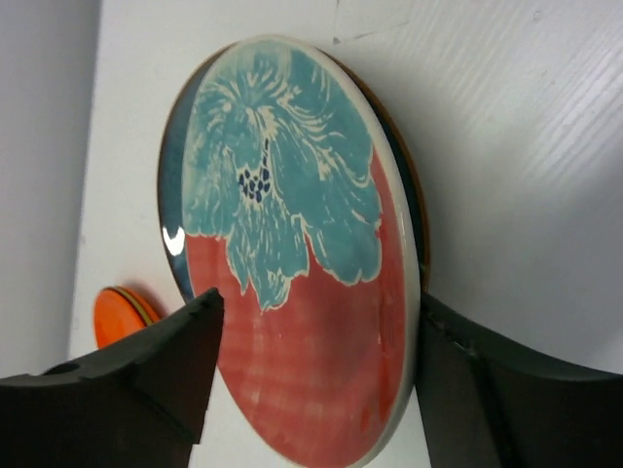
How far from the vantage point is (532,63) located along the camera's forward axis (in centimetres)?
15.1

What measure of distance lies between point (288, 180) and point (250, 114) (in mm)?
42

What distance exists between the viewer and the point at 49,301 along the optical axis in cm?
55.9

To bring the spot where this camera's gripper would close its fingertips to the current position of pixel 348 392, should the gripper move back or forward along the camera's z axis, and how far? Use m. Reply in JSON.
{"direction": "forward", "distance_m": 0.023}

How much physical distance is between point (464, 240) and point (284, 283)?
0.10 m

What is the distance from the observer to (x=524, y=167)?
161mm

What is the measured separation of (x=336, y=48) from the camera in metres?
0.20

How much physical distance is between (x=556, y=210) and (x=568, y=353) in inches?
2.48

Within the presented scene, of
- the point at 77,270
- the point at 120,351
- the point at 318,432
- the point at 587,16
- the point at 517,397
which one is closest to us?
the point at 517,397

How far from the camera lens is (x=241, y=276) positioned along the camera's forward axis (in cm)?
24.8

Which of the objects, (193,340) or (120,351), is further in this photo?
(193,340)

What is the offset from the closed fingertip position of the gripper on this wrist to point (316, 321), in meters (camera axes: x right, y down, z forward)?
(0.002, 0.019, 0.041)

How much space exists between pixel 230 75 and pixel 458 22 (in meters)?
0.11

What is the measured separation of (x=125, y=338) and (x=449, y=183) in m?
0.15

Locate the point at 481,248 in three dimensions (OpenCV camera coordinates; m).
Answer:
(0.077, 0.005, 0.179)

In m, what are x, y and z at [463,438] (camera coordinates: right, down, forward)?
(0.034, 0.047, 0.088)

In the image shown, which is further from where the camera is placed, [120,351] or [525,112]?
[525,112]

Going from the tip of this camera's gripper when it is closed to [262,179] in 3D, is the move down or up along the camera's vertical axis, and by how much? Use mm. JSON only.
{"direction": "up", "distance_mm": 54}

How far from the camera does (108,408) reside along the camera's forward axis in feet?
0.22

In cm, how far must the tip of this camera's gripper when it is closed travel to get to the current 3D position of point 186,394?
5.8

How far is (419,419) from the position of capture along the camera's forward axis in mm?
219

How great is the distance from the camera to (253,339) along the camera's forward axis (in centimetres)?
24.0

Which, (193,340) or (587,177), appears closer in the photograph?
(193,340)

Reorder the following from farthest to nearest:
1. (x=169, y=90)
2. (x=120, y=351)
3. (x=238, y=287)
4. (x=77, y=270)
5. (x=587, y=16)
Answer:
1. (x=77, y=270)
2. (x=169, y=90)
3. (x=238, y=287)
4. (x=587, y=16)
5. (x=120, y=351)

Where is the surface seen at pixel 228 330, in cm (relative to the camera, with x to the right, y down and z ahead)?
(-5.9, 6.3, 25.8)

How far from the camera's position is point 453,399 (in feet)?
0.31

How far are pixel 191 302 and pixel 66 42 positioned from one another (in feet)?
1.27
